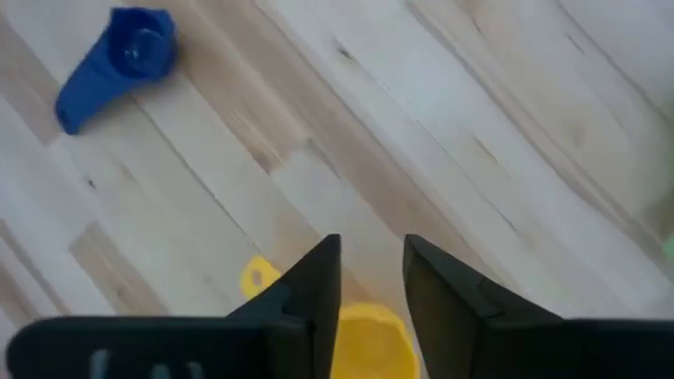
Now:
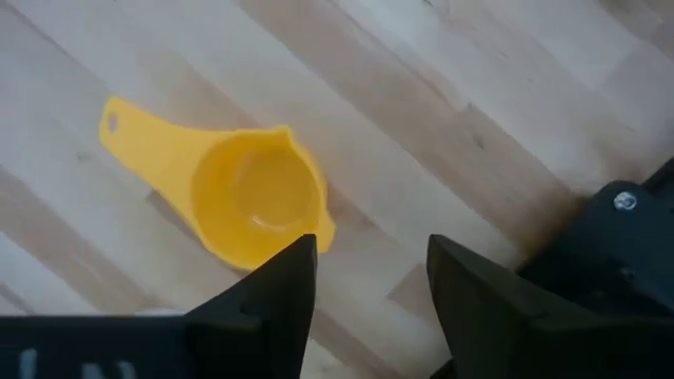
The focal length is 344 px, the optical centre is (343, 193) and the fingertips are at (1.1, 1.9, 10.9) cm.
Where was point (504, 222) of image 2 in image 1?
out of view
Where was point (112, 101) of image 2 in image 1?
[256, 260]
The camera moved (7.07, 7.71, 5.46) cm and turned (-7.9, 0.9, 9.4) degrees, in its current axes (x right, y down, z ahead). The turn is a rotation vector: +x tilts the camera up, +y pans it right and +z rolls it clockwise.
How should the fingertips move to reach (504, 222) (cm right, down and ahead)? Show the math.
Match in image 1: out of view, so can't triangulate
Depth ≈ 19.7 cm
Right of the camera = (x - centre x) * depth / focal length = (504 - 343) * 19.7 / 344 = 9.2 cm
Down from the camera = (y - centre y) * depth / focal length = (222 - 193) * 19.7 / 344 = 1.7 cm
Offset = (right, down, depth) - fingertips = (9.2, 1.7, 19.7) - (1.1, 1.9, 10.9) = (8.1, -0.2, 8.8) cm
If I closed now, would that point be between the fingertips? no
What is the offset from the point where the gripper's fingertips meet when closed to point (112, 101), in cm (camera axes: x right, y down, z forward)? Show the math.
Match in image 1: (256, 260)
Lens distortion: small
With the camera's turn undone = (256, 260) rotated by (7.9, -0.9, -9.4) degrees = (260, 226)
Disparity in x = 260 - 112 = 148 px
Pixels from centre = 260 - 343 = -83 px
Depth = (focal length * move right - pixels from centre * move ahead) / disparity = (344 * 7.07 - (-83) * 5.46) / 148 = (2432.08 - (-453.18)) / 148 = 2885.26 / 148 = 19.5 cm
Right of the camera ≈ -13.3 cm
Down from the camera ≈ -5.3 cm
Offset = (right, down, depth) - fingertips = (-13.3, -5.3, 19.5) - (1.1, 1.9, 10.9) = (-14.4, -7.2, 8.6) cm
If I closed now, would that point be between the fingertips? no
